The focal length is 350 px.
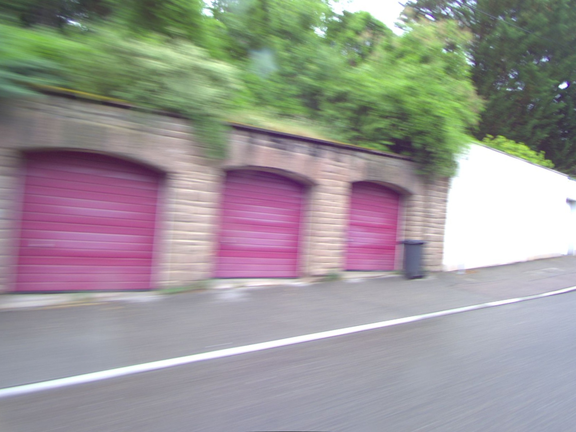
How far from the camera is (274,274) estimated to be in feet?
25.7

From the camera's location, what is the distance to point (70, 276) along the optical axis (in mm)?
5906

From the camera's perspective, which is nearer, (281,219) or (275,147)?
(275,147)

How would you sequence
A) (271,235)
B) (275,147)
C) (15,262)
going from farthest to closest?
(271,235) → (275,147) → (15,262)

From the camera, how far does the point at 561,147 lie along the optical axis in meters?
17.8

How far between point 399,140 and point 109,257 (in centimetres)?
714

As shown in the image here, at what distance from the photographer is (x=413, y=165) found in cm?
926

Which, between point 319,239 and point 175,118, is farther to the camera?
point 319,239

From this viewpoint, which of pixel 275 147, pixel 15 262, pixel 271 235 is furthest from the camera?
pixel 271 235

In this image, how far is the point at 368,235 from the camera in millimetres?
9182

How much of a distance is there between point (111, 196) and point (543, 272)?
1078 centimetres

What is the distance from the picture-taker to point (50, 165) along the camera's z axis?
18.8 feet

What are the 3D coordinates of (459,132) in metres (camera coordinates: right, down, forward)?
(4.72, -2.19, 9.69)

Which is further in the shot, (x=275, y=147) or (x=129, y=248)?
(x=275, y=147)

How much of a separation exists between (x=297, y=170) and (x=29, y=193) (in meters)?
4.72

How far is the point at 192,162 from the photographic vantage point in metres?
6.41

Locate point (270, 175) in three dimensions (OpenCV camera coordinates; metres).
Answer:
(-0.37, -0.84, 7.72)

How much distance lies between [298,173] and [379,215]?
2910 mm

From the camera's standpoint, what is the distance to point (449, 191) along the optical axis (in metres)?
9.84

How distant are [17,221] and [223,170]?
346 cm

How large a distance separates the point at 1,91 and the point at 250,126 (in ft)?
12.4

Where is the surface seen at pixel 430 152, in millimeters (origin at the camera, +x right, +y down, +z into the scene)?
(4264, -1837, 10576)

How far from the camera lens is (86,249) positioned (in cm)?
599
